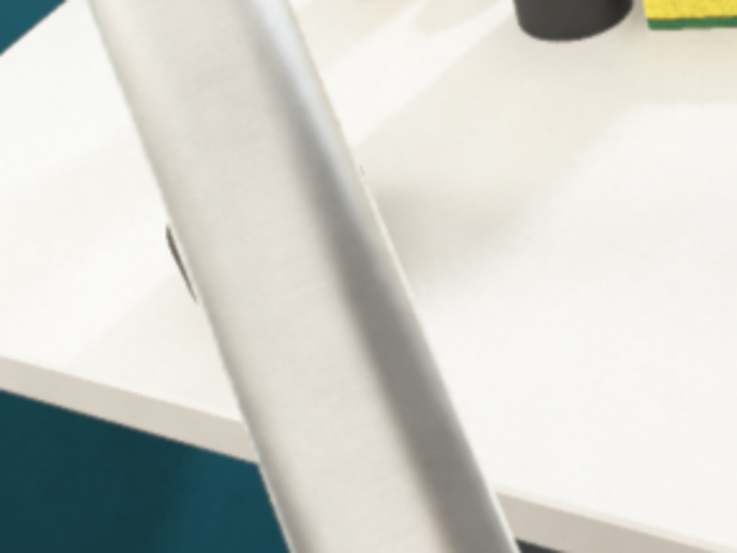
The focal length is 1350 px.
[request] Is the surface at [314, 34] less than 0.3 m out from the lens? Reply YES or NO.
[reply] NO
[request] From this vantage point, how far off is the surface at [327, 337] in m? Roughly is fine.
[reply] 0.31
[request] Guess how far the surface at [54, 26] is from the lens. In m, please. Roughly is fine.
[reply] 0.80
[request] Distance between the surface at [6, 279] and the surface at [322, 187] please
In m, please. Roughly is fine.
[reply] 0.33
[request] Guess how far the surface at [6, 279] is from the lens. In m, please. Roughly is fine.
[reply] 0.62
